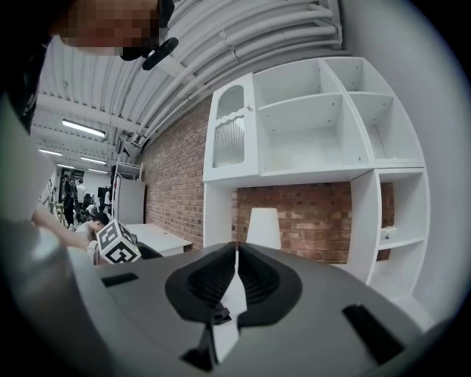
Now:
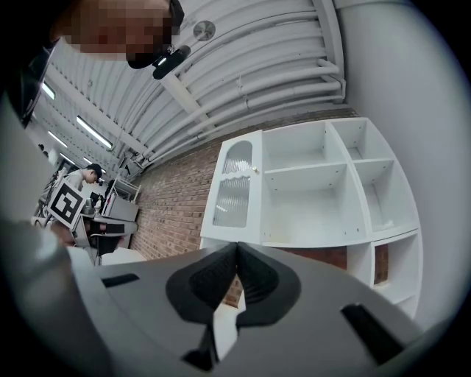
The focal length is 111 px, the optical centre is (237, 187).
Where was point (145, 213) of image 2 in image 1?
[152, 187]
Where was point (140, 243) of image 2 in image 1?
[154, 215]
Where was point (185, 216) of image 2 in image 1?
[190, 177]
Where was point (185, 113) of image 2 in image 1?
[171, 78]
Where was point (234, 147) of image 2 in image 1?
[225, 94]
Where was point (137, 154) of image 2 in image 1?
[132, 134]
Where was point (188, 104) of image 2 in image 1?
[173, 68]
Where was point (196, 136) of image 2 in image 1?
[187, 98]
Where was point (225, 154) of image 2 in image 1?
[217, 102]
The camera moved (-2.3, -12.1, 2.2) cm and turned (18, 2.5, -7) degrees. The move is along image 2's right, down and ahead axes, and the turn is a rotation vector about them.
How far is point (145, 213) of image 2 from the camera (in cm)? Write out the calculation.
In image 1: (152, 187)
Lens distortion: too large to triangulate
Depth ≈ 165.7 cm
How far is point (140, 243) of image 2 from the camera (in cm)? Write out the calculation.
In image 1: (154, 215)
Lens distortion: too large to triangulate
Depth ≈ 134.8 cm
